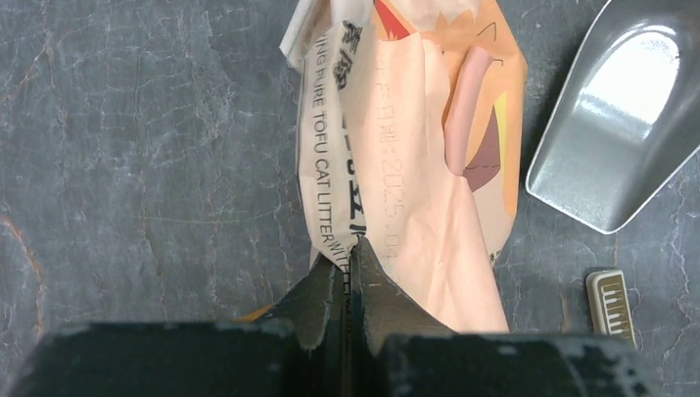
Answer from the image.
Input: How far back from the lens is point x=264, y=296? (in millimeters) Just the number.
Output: 310
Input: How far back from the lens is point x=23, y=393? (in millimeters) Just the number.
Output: 32
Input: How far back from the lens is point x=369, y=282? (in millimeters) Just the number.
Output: 101
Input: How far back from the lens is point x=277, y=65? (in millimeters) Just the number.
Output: 305
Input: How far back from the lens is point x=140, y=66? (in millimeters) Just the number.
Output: 334
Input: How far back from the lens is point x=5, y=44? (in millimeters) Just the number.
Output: 368
